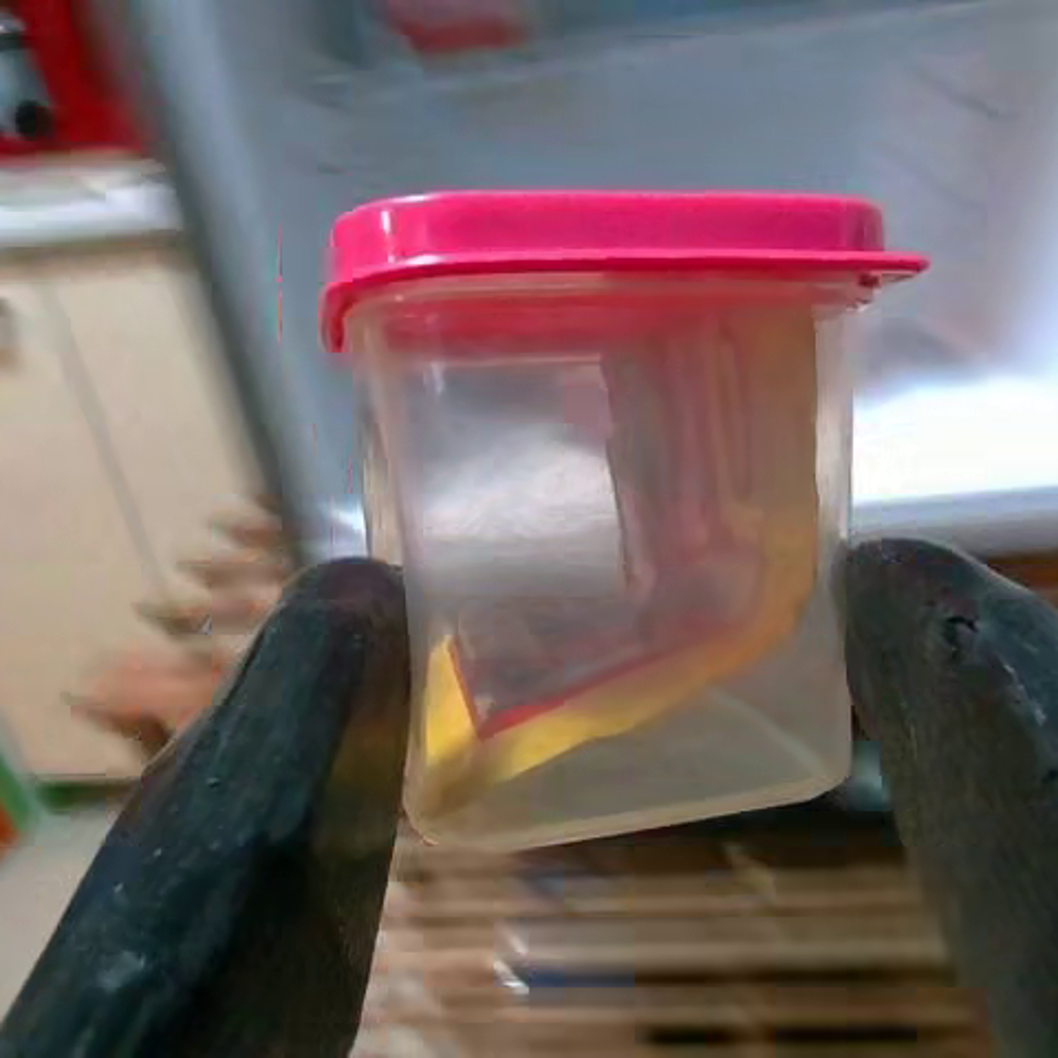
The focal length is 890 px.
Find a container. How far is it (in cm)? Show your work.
Pixel: (620, 574)
Edge pixels: (620, 195), (620, 832)
Size in the image = 832 − 195 = 637 px
True size ≈ 7.2 cm
Depth = focal length × true size / size in the image = 890 × 7.2 / 637 = 10.1 cm
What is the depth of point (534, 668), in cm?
10.4
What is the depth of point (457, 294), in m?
0.089
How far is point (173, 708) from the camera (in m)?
0.405
